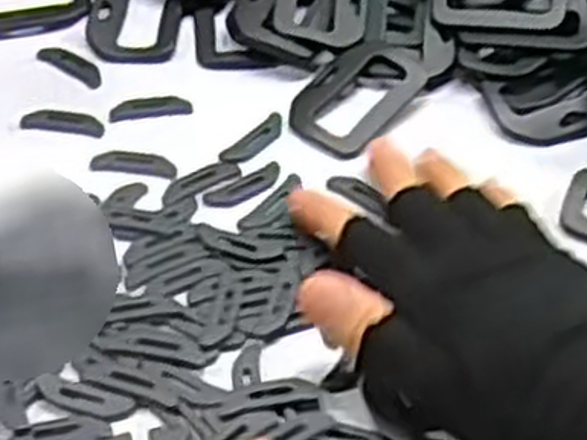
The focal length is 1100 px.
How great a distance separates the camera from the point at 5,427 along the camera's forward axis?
1.228 ft

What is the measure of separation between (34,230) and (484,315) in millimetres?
184

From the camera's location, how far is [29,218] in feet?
1.439

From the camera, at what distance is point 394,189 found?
0.433m

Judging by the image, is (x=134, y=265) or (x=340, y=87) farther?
(x=340, y=87)

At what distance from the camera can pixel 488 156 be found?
46.0 cm

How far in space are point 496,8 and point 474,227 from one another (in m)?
0.145

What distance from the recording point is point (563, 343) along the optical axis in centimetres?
33.7

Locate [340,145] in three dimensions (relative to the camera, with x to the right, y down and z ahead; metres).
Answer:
(0.020, -0.032, 0.469)

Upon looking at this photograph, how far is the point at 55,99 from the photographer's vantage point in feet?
1.597

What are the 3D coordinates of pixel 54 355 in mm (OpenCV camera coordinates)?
(-85, 48, 394)

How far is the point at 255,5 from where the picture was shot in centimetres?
50.5

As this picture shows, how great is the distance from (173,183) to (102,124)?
0.048 metres

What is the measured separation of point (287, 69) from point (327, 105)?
0.031 meters

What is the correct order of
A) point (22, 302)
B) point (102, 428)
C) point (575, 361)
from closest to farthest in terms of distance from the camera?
point (575, 361) < point (102, 428) < point (22, 302)

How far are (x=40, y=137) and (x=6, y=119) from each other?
0.019m

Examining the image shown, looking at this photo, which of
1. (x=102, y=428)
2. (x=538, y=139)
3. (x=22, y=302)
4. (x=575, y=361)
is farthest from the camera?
(x=538, y=139)

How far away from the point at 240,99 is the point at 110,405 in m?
0.164

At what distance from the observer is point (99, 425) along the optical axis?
0.374 m

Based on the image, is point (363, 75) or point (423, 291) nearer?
point (423, 291)

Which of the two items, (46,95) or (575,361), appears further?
(46,95)

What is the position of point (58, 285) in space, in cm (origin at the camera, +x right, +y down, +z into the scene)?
(-8.8, 2.5, 41.7)

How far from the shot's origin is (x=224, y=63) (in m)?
0.506
